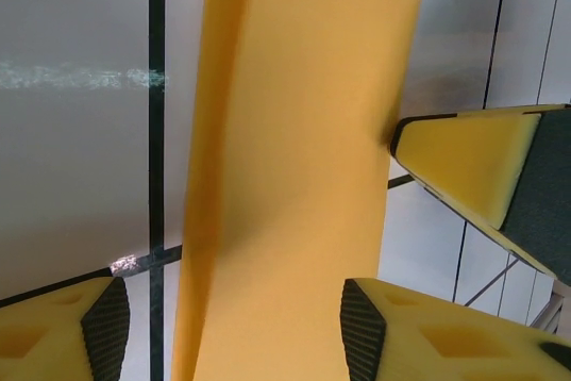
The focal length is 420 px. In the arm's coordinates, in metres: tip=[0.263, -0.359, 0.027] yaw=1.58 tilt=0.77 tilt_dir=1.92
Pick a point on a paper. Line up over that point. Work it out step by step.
Paper: pixel (305, 130)
Where the gripper would land: (189, 267)
Error right in the image ~ 0.041 m
Error up in the image ~ 0.031 m
Image right, in the arm's axes = (cos(yaw), sin(yaw)) = (cos(1.58), sin(1.58)) = (-0.009, 1.000)
Image up, in the arm's axes = (-sin(yaw), cos(yaw)) = (-1.000, -0.009)
Move = error right * image right + error up * image up = 0.041 * (-0.009, 1.000) + 0.031 * (-1.000, -0.009) = (-0.031, 0.041) m
New position = tip + move = (0.263, -0.359) + (-0.031, 0.041) = (0.232, -0.318) m
Distance to move = sqrt((-0.031)**2 + 0.041**2) = 0.051 m
Lined up before the move (within 0.02 m)? 0.051 >= 0.02, so no
